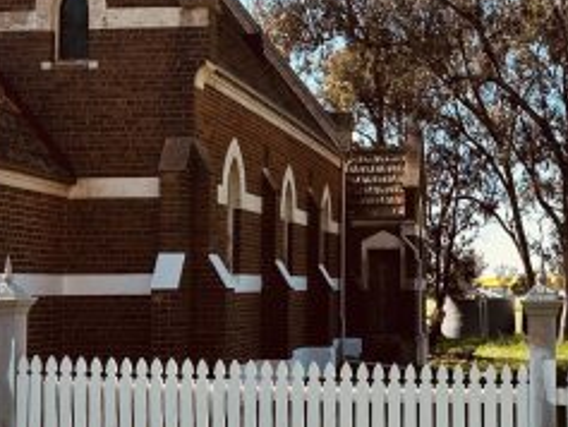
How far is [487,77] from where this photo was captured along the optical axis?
35.3m

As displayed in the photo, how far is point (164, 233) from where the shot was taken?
15.5 m

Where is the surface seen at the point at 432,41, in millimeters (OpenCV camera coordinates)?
(5088, -5882, 35010)

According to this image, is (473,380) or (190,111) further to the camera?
(190,111)

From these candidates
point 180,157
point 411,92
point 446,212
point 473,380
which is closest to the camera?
point 473,380

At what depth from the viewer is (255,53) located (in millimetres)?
24297

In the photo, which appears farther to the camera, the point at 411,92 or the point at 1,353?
the point at 411,92

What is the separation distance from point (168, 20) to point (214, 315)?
181 inches

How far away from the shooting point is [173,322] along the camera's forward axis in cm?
1496

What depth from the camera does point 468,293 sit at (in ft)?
165

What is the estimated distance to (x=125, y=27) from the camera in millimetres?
16454

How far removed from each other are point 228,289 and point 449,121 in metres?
26.3

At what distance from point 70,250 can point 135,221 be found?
42.9 inches

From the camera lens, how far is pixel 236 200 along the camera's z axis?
1817 cm

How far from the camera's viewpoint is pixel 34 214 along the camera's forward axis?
15587 millimetres

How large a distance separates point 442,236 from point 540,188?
10787 millimetres

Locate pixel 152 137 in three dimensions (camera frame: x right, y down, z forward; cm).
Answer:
(-200, -116, 1627)

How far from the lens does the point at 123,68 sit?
53.9ft

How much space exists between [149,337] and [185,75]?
4037 millimetres

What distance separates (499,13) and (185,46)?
67.3 feet

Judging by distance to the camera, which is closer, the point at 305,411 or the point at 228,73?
the point at 305,411

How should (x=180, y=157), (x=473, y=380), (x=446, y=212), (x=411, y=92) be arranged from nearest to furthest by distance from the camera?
1. (x=473, y=380)
2. (x=180, y=157)
3. (x=411, y=92)
4. (x=446, y=212)

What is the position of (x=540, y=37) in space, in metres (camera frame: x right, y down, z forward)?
(8.71, -6.02, 34.33)
